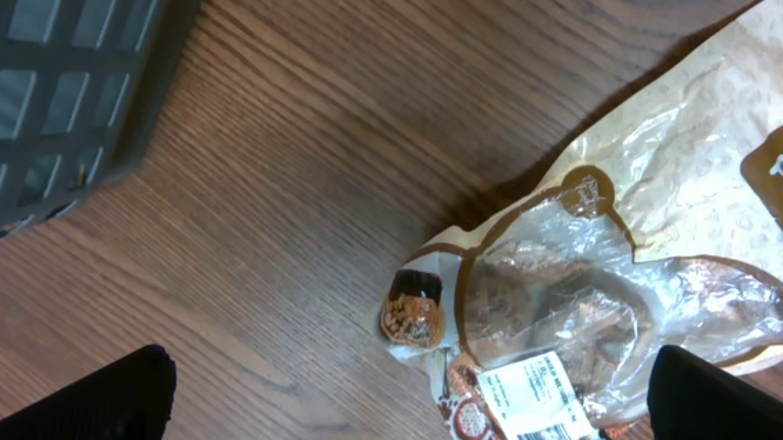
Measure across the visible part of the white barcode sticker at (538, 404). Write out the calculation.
Actual size ≈ 3.7 cm
Opposite edges: (501, 423), (570, 389)
Size in the image = sqrt((570 - 501)^2 + (423 - 389)^2) = 77 px
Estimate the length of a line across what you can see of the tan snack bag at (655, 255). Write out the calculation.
Actual size ≈ 13.3 cm
Opposite edges: (573, 140), (739, 373)
Size in the image = sqrt((739 - 573)^2 + (373 - 140)^2) = 286 px
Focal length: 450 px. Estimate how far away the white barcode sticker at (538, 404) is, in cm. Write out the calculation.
Depth = focal length * actual size / size in the image = 450 * 3.7 / 77 = 21.6 cm
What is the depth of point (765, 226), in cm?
17.2
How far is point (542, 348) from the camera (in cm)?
20.5
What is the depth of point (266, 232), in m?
0.250
